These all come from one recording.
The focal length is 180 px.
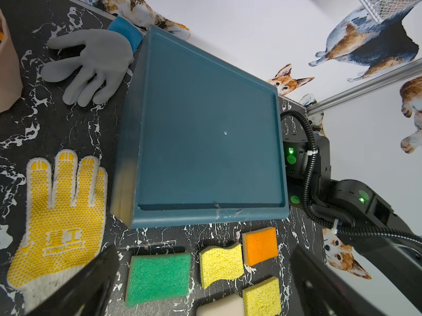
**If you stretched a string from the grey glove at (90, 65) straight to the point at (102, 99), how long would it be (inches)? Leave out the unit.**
2.4

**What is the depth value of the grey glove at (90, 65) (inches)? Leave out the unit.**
12.5

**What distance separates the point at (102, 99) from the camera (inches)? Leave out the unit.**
12.9

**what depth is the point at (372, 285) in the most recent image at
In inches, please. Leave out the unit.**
24.2

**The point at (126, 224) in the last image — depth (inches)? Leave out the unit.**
5.8

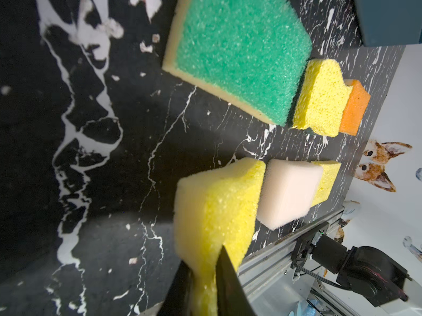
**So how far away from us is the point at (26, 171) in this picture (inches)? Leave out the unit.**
2.9

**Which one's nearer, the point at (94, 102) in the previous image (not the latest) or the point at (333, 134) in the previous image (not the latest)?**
point at (94, 102) in the previous image (not the latest)

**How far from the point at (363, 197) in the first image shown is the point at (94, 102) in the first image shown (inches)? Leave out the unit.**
18.2

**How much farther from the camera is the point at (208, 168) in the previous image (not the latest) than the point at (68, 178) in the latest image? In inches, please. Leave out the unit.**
3.9

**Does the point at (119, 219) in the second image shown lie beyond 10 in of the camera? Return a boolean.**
false

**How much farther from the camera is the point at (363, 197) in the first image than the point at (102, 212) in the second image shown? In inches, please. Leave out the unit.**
6.3

